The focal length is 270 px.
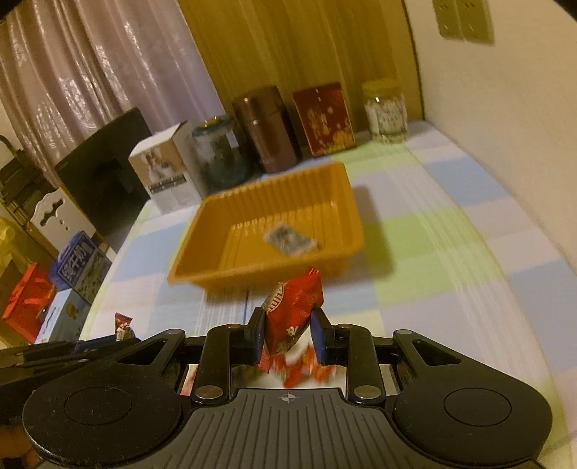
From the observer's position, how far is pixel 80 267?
0.771 m

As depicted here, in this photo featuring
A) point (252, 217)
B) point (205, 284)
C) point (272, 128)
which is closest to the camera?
point (205, 284)

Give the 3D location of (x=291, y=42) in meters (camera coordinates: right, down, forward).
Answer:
(0.004, -0.471, 0.483)

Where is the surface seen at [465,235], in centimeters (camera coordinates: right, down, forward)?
(25.1, -1.9, 32.5)

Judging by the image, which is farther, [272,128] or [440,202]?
[272,128]

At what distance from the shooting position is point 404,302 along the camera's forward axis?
0.962 ft

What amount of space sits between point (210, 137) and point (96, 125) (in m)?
1.397

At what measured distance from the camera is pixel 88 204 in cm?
82.6

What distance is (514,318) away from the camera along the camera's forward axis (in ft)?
0.722

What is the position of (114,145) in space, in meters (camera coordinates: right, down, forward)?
(-0.577, -0.342, 0.701)

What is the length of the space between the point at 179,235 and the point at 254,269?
0.311 meters

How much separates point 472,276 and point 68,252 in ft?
3.707

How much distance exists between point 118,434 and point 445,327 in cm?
30.2

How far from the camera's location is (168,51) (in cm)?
106.0

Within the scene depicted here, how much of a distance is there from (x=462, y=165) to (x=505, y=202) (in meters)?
0.132

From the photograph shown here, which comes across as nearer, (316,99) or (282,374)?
(282,374)

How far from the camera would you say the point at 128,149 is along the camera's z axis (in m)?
0.768

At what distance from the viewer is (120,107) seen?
121.4 cm

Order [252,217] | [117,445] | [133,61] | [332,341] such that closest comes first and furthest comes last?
[117,445]
[332,341]
[252,217]
[133,61]

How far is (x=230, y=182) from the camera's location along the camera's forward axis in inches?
24.07

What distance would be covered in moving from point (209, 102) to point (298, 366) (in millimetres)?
1474

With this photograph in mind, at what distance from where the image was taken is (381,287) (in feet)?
1.046
